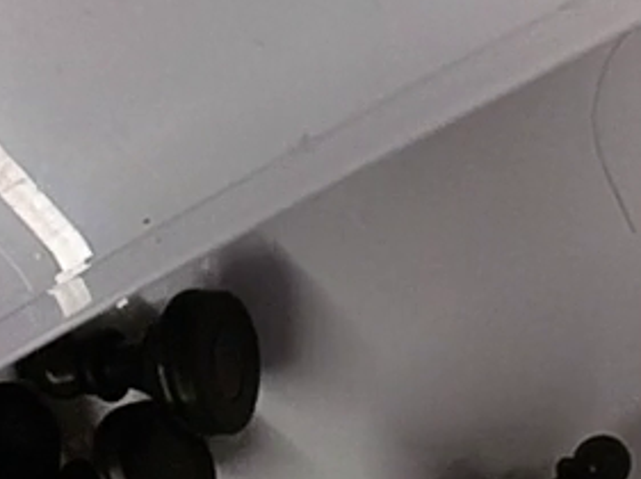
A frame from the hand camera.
Question: How far is the surface at (493, 402) from me, looking through this camera in cm?
Answer: About 10.8 cm.

Question: Could you estimate how far the surface at (382, 153) is from the camera in cm?
Answer: About 10.0 cm.

Question: How far is the surface at (534, 119) from where the picture was taken in cm?
Answer: About 9.6 cm.

Question: What distance separates the surface at (65, 83) from the camera in cm?
Answer: About 10.2 cm.

